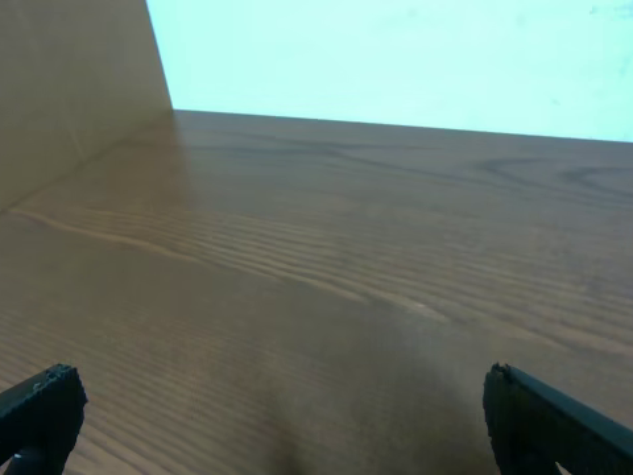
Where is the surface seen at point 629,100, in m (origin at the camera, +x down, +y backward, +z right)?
(-0.152, -0.506, 0.348)

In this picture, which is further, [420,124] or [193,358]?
[420,124]

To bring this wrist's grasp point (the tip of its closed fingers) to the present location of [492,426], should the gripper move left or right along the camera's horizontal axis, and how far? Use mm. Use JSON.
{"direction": "right", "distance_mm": 48}

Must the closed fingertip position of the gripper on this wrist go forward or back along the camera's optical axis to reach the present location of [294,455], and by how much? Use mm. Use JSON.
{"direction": "forward", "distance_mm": 150}

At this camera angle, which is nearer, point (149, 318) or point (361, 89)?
point (149, 318)

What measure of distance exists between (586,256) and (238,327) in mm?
291

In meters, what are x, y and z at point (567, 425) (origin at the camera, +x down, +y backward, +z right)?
(0.030, -0.072, 0.040)

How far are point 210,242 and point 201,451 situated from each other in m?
0.214

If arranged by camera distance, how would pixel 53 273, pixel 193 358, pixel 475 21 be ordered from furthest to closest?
pixel 475 21, pixel 53 273, pixel 193 358

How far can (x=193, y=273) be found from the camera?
379 millimetres

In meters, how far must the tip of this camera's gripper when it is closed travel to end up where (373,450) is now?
0.180

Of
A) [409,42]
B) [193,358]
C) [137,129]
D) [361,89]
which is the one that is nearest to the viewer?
[193,358]

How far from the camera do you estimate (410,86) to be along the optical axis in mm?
577

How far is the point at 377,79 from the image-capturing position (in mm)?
587

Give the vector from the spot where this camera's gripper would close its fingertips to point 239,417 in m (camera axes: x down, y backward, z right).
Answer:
(0.079, -0.170, -0.039)

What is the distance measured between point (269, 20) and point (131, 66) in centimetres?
22.9

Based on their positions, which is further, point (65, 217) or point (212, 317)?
point (65, 217)

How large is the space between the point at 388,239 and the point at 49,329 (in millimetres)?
304

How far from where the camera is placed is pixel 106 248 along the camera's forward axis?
0.420 meters

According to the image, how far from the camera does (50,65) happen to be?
1.692 feet

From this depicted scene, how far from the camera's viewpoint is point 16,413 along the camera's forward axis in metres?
0.069

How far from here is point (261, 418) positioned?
0.263m

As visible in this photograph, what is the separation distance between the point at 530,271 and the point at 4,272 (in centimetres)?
48.3

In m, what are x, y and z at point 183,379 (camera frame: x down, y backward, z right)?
(0.098, -0.289, -0.092)

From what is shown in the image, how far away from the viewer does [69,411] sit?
87mm

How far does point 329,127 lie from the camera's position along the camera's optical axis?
634mm

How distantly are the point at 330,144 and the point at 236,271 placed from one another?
0.898 ft
